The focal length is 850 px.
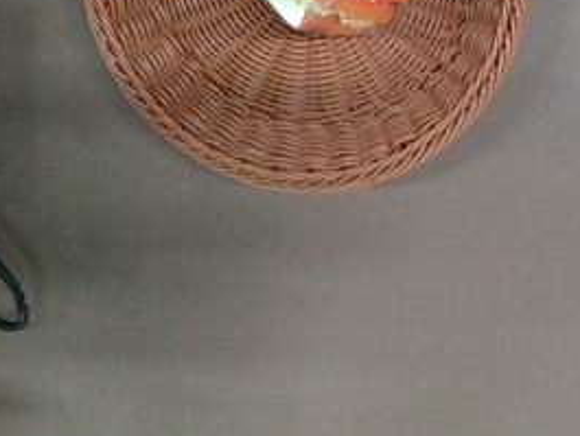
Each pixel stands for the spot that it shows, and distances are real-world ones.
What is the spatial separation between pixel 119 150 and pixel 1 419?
0.26 metres

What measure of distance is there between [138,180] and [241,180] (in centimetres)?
10.7

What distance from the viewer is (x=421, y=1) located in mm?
578

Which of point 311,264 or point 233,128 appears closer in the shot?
point 233,128

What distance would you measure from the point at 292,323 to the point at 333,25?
0.27 metres

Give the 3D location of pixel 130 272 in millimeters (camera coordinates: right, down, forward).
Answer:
(-121, 41, 710)

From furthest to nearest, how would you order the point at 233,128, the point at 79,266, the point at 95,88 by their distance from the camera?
the point at 79,266
the point at 95,88
the point at 233,128

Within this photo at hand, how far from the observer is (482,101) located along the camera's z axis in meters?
0.55

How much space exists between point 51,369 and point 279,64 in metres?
0.32

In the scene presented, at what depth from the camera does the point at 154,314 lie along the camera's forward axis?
0.72 meters

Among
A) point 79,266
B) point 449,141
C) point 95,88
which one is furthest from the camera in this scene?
point 79,266

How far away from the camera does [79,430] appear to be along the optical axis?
2.519ft

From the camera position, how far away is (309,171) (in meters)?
0.60

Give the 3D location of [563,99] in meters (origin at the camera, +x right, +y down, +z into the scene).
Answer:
(0.199, -0.085, 0.595)

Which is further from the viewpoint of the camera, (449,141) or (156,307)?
(156,307)

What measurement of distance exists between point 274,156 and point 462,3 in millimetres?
171

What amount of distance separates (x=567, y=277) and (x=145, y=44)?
14.03 inches

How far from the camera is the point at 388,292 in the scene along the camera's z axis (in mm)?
673

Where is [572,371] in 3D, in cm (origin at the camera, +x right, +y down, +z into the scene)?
(22.4, 12.3, 66.6)

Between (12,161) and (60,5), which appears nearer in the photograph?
(60,5)

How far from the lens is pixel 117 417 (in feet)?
2.48

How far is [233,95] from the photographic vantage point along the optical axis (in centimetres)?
62.8

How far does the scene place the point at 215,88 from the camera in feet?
2.06
